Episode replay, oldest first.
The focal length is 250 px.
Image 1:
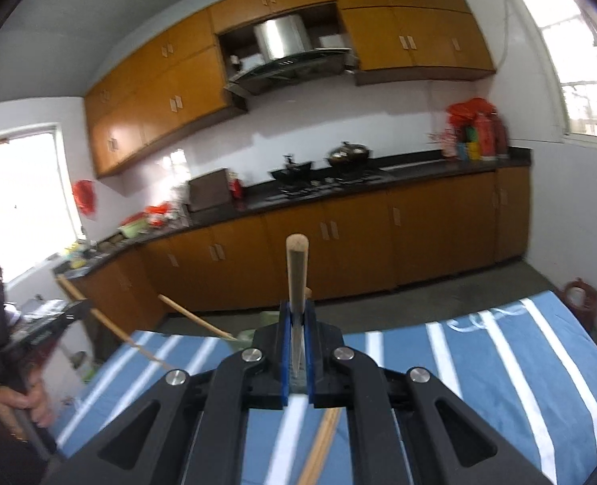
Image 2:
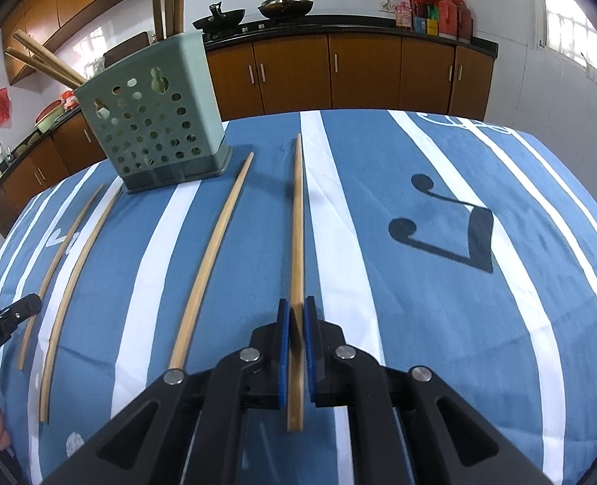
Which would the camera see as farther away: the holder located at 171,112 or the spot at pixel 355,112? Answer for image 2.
Farther: the spot at pixel 355,112
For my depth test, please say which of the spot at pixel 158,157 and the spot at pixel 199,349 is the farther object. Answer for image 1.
The spot at pixel 158,157 sits farther back.
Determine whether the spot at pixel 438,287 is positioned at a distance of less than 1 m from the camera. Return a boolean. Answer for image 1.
false
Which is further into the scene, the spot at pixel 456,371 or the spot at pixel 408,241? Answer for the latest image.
The spot at pixel 408,241 is farther.
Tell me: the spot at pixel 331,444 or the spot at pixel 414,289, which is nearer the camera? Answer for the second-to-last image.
Pretty sure it's the spot at pixel 331,444.
